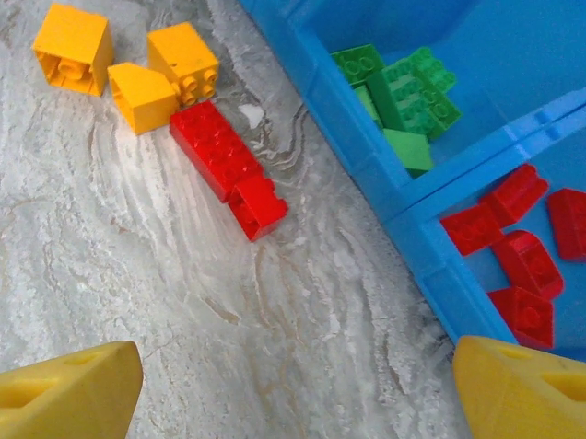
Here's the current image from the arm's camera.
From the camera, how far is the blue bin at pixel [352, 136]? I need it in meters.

0.240 m

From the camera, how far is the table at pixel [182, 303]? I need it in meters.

0.213 m

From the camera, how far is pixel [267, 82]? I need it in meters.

0.291 m

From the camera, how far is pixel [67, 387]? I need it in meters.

0.067 m

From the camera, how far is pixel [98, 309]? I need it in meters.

0.198 m

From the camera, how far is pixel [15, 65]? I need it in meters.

0.231 m

